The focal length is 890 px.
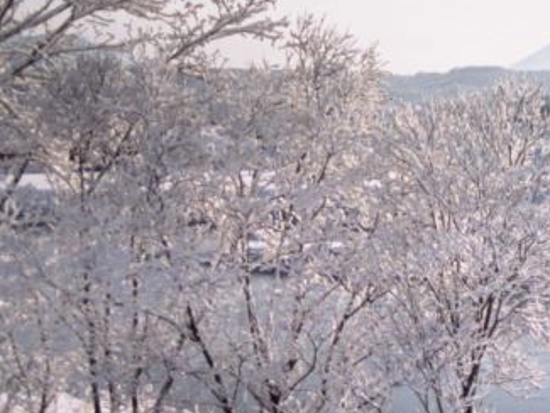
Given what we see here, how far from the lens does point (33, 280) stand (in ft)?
26.9

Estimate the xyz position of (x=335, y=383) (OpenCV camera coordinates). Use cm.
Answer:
(64, 186, 938)

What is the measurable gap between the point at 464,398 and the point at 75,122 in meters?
4.77

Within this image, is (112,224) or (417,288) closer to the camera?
(112,224)

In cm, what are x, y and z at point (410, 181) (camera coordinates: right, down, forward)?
(156, -28, 1019)

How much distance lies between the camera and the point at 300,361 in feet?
33.0

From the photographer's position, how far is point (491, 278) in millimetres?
9558

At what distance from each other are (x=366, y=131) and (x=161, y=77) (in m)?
2.55

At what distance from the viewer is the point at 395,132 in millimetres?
10194

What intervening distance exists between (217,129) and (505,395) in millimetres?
9852

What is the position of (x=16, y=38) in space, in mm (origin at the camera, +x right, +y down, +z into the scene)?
(-2679, -1752, 9496)

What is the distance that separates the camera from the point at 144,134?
8.72 m

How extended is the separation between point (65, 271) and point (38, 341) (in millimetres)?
1112

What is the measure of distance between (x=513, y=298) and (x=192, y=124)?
4.18 metres

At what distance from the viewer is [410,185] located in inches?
399

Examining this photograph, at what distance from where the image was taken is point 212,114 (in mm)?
8987

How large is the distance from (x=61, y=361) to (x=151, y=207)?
195 cm

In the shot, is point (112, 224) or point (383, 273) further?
point (383, 273)

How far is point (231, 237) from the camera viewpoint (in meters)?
9.28

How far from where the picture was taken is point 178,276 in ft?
27.4

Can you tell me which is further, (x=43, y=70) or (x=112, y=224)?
(x=43, y=70)
